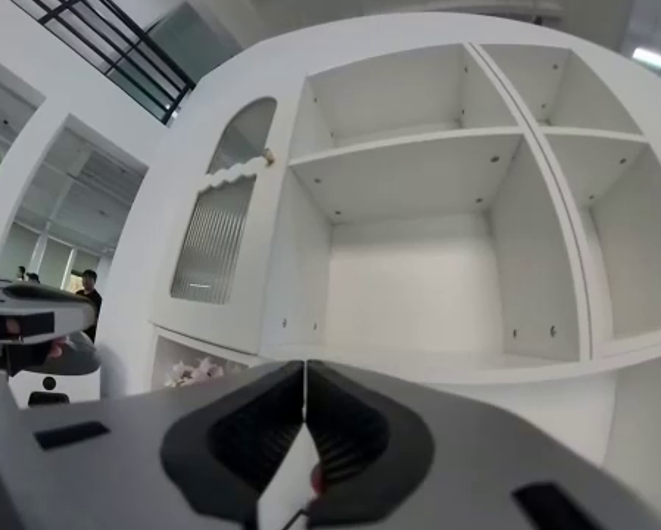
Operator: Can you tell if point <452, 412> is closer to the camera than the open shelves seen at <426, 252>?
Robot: Yes.
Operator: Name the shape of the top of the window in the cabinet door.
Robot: Rounded arch
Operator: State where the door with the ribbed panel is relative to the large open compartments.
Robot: The door with the ribbed panel is to the left of the large open compartments.
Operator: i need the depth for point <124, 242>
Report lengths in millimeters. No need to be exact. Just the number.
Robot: 1157
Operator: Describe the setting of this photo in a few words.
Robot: Indoors, facing a white cabinet
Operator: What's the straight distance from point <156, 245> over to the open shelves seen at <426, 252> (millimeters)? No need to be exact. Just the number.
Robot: 1192
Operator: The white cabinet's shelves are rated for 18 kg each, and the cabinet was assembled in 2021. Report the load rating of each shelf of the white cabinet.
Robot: Each shelf of the white cabinet is rated for 18 kg.
